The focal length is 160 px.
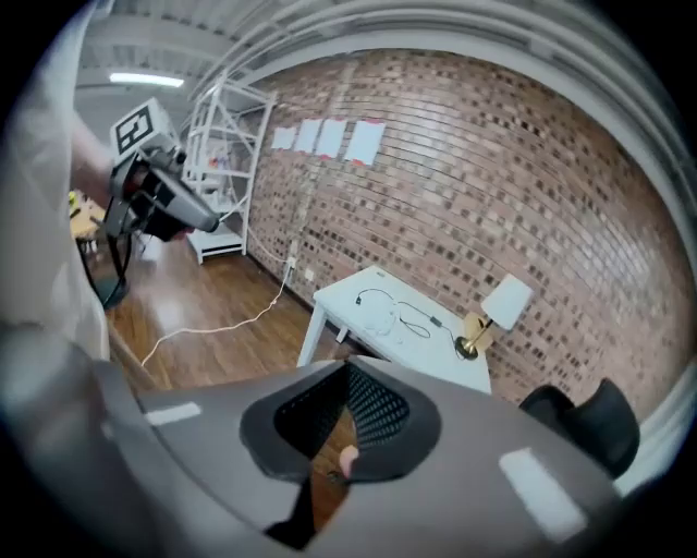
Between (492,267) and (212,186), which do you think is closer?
(492,267)

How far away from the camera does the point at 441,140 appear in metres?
0.686

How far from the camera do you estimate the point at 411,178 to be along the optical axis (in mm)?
839

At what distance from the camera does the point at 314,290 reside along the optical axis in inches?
57.28

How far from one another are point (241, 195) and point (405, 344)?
228.3 cm

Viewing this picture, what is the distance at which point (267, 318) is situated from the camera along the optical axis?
130.4cm

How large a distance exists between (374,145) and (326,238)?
0.736 meters

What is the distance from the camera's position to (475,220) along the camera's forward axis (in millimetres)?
724

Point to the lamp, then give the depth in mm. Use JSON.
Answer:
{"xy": [494, 311], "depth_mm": 492}

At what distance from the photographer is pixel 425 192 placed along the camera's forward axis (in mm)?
822

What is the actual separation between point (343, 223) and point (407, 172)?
0.541 meters

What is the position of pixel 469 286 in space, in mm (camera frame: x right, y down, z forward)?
(703, 54, 815)

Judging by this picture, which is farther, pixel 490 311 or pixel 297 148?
pixel 297 148

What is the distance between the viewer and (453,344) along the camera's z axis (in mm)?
625

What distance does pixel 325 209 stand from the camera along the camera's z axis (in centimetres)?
119.2

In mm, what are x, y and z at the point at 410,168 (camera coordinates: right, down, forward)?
(365, -632, 824)

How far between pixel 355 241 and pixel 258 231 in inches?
48.91

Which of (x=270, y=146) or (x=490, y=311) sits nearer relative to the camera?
(x=490, y=311)
